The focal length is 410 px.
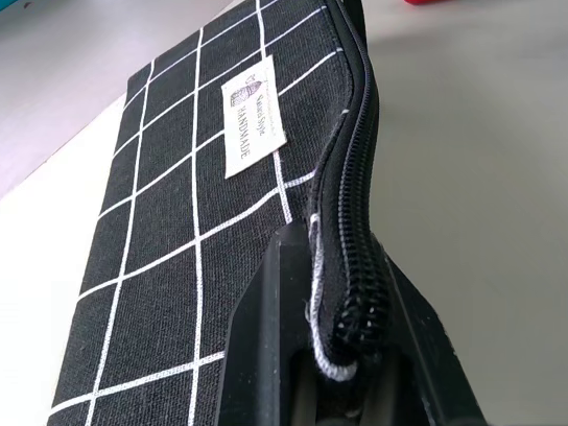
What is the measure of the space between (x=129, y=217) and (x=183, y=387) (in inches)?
3.26

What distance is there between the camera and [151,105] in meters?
0.211

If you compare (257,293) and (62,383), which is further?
(62,383)

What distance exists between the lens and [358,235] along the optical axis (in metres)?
0.070

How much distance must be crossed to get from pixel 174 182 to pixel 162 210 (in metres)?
0.012

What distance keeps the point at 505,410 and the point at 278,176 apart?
89 millimetres

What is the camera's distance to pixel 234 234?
0.126 meters

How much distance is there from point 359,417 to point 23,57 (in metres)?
0.347

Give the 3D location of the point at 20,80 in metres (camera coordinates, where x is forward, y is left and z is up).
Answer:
(0.281, 0.181, 0.091)

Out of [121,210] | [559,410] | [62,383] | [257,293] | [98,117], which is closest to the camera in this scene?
[257,293]

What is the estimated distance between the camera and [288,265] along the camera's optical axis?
0.238ft

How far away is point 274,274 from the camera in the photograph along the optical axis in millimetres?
72

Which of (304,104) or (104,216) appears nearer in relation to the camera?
(304,104)

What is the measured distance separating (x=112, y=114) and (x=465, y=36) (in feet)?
0.672

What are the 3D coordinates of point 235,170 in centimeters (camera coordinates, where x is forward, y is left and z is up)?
(14.0, 1.6, 1.4)

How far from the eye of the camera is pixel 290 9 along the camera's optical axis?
178mm

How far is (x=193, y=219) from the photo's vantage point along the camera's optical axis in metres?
0.143

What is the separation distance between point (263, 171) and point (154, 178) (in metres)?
0.064

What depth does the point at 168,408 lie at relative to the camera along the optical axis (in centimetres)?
10.5

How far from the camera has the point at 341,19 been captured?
5.70 inches

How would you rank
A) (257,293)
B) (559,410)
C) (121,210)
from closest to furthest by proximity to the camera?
(257,293) < (559,410) < (121,210)

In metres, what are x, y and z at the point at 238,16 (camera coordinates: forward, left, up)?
(0.208, 0.023, 0.099)

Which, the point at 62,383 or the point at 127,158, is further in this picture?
the point at 127,158
